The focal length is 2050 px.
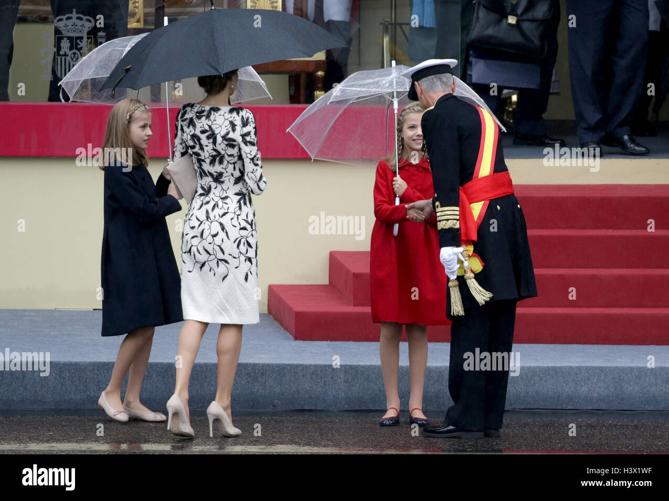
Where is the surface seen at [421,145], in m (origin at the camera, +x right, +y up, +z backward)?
(0.46, 0.55, -10.74)

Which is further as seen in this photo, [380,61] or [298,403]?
[380,61]

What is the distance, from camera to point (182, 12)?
15775mm

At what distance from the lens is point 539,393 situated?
1166 cm

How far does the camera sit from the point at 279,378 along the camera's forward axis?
1163 cm

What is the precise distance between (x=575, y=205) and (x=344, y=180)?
182cm

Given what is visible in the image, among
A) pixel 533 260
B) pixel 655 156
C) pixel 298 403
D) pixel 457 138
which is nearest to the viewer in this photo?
pixel 457 138

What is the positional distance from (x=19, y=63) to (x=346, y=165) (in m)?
2.79

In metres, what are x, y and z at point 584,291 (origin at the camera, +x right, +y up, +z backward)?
(1.69, -0.28, -13.79)

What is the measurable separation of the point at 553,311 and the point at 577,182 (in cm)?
386

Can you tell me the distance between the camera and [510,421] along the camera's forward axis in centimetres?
1113

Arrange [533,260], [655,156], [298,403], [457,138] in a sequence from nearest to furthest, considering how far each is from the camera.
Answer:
[457,138]
[298,403]
[533,260]
[655,156]

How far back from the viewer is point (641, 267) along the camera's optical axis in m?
14.6

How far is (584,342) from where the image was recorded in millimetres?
13201

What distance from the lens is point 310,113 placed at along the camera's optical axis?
11774 millimetres

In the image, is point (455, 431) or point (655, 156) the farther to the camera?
point (655, 156)

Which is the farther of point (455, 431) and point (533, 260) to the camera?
point (533, 260)

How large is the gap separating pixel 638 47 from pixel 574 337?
193 inches

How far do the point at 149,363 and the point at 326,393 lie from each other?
3.33 feet

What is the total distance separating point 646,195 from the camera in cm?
1550

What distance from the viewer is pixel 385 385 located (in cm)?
1095

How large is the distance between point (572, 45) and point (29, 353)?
23.6 ft

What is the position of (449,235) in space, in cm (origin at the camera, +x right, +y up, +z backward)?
(53, 7, -944)
